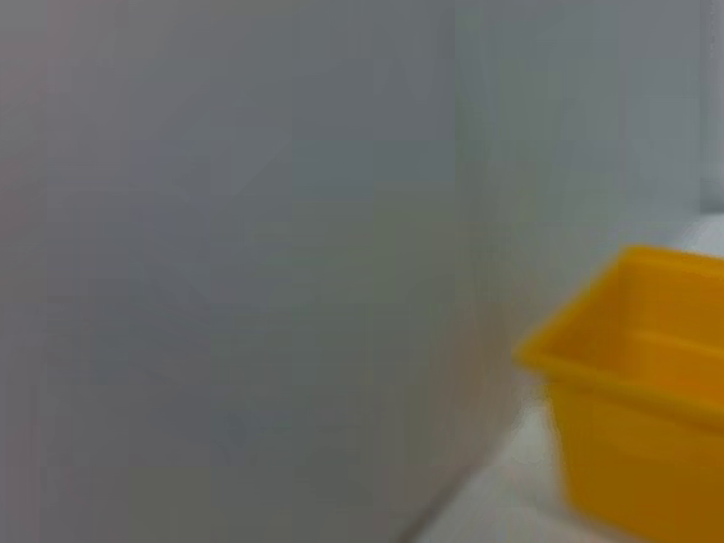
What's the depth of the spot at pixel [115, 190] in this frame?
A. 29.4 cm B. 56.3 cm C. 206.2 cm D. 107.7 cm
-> A. 29.4 cm
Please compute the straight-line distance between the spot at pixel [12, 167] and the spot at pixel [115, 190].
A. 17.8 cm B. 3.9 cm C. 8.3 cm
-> B. 3.9 cm
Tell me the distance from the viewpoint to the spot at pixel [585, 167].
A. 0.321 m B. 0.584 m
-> B. 0.584 m
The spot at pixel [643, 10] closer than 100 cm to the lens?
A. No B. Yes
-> B. Yes
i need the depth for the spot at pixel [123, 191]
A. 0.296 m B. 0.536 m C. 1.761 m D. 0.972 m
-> A. 0.296 m
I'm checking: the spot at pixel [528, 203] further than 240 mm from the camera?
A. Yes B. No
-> A. Yes
